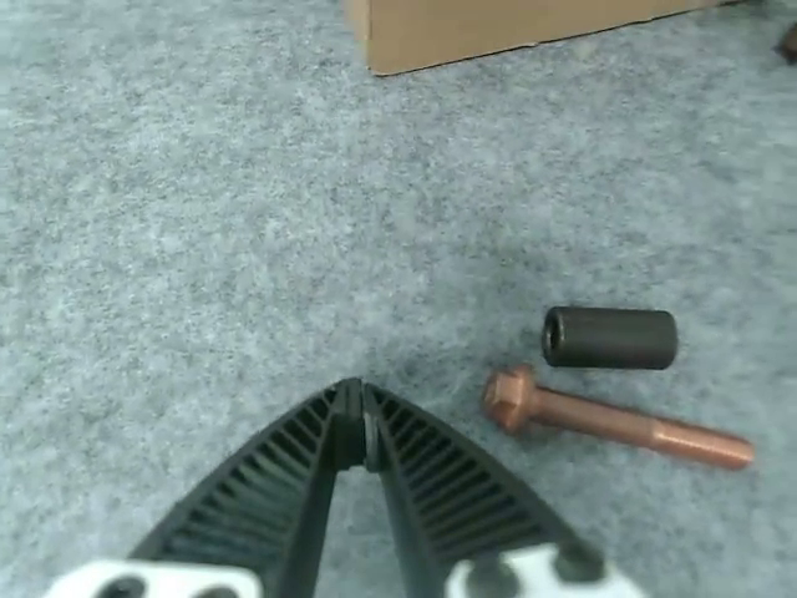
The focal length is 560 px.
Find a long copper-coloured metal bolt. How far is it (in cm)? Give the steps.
Location: (516, 401)
Opposite edges: (486, 393), (728, 434)
Size in pixels = √((728 − 486)² + (434 − 393)²) = 245 px
Real size ≈ 7.0 cm
Depth = focal length × real size ÷ size in pixels = 560 × 7.0 ÷ 245 = 16.0 cm
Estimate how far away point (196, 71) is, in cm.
21.2
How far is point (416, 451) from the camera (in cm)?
11.1
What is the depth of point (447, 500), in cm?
9.5
